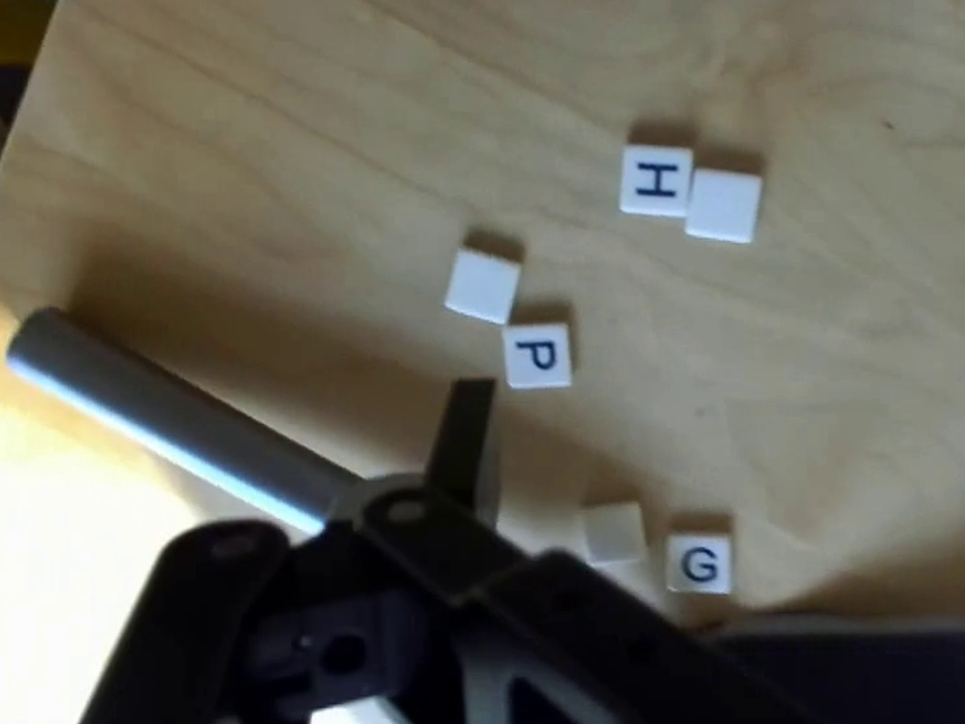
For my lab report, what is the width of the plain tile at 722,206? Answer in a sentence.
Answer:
It measures about 0.019 meters.
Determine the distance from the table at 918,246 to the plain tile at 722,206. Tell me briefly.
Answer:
Around 0.055 meters, point to point.
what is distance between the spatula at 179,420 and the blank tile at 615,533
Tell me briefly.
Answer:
Around 0.131 meters, point to point.
